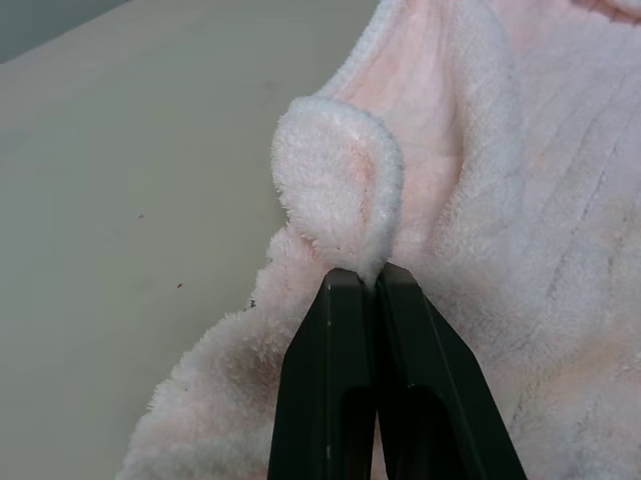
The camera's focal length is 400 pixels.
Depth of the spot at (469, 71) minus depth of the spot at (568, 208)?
About 0.020 meters.
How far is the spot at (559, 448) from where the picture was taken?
About 0.078 meters.
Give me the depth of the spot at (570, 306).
About 0.092 meters.
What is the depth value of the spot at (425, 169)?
About 0.111 meters.
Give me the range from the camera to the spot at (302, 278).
About 0.095 meters.
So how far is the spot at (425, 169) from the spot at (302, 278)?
About 0.048 meters.
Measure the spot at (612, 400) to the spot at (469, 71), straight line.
About 0.101 meters.
